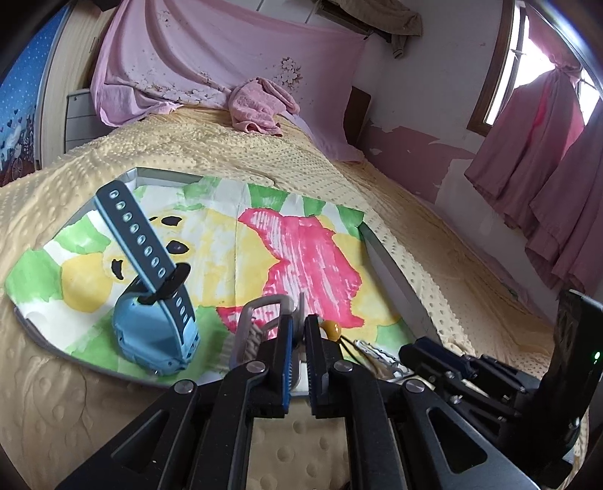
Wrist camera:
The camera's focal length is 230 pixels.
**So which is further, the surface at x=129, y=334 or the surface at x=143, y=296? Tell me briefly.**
Probably the surface at x=129, y=334.

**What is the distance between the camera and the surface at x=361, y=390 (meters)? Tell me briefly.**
Somewhere near 0.064 m.

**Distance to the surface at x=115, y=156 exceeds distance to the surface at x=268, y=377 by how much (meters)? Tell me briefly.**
Roughly 0.196 m.

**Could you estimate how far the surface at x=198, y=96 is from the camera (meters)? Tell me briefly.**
Roughly 0.811 m from the viewpoint.

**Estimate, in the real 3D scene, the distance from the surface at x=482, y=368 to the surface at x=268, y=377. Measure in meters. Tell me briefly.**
Approximately 0.174 m.

